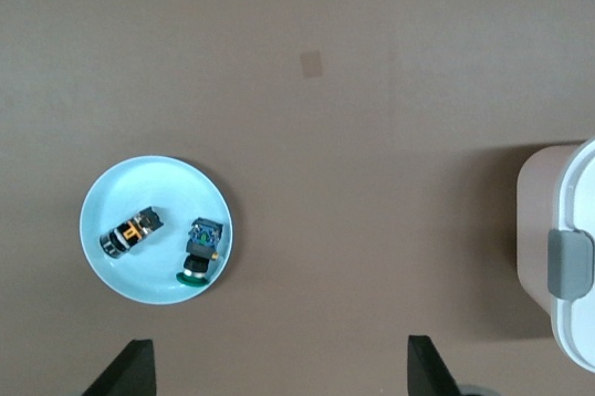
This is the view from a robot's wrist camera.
(1) Give the horizontal offset in the image from the fingertips to the plate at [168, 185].
A. 0.166 m to the right
B. 0.166 m to the left
Solution: B
(2) Report the plate's offset above or below the gripper's aim line in the gripper frame.
A. 0.029 m down
B. 0.029 m up
Solution: B
(3) find the forward offset of the plate from the fingertips along the approach axis
A. 0.195 m
B. 0.366 m
Solution: B
